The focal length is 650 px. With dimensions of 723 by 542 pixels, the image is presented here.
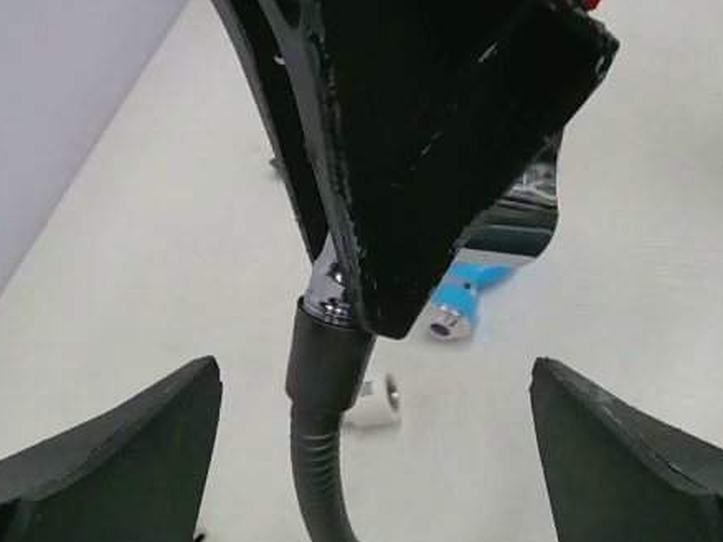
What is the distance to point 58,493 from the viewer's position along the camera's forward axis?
0.077m

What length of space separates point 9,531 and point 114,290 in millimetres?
605

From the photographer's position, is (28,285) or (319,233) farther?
(28,285)

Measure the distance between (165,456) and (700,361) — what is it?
0.385 meters

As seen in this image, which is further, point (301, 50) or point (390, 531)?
point (390, 531)

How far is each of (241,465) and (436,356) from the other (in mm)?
167

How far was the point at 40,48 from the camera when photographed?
2.347 ft

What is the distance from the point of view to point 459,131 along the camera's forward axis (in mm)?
135

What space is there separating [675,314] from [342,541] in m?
0.318

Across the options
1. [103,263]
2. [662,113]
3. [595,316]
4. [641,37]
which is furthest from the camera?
[103,263]

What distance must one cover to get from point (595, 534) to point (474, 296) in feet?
1.196

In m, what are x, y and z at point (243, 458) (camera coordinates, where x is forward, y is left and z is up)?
(0.486, 0.089, -0.141)

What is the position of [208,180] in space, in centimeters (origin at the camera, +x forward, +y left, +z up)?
(67.4, 15.6, 9.2)

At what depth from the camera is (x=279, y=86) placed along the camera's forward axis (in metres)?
0.150

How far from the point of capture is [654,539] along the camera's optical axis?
83 mm

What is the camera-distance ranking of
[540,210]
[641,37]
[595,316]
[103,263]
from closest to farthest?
1. [540,210]
2. [595,316]
3. [641,37]
4. [103,263]

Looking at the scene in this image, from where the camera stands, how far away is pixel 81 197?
0.739 metres

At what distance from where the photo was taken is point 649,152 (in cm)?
50.0

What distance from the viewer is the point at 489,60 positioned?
0.128 metres

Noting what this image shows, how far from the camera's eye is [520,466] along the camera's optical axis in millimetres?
409

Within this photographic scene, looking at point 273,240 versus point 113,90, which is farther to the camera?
point 113,90

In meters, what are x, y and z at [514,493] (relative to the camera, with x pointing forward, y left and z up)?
(0.402, -0.097, -0.141)

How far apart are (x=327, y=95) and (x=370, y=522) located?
1.198ft
